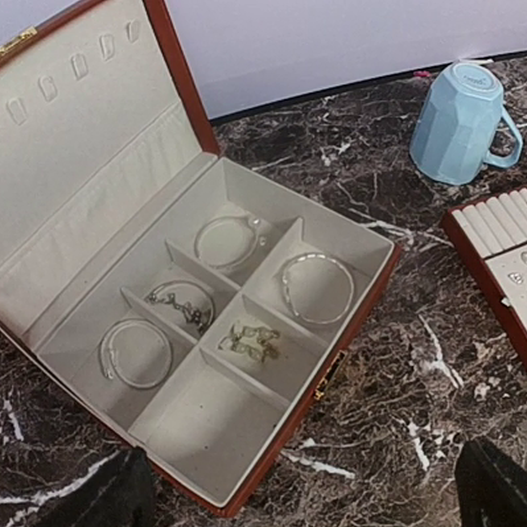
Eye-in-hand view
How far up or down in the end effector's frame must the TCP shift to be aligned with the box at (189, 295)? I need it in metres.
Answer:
It's 0.110 metres down in the gripper's frame.
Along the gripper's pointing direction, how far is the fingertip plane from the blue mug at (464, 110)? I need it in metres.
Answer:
Approximately 0.338 metres.
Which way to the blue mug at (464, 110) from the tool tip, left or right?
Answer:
My answer: right.
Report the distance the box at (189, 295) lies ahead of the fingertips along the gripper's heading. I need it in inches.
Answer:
9.9 inches or so.
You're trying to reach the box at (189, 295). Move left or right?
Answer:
Left, I think.
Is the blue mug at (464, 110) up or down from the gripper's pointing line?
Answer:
Move the gripper up.
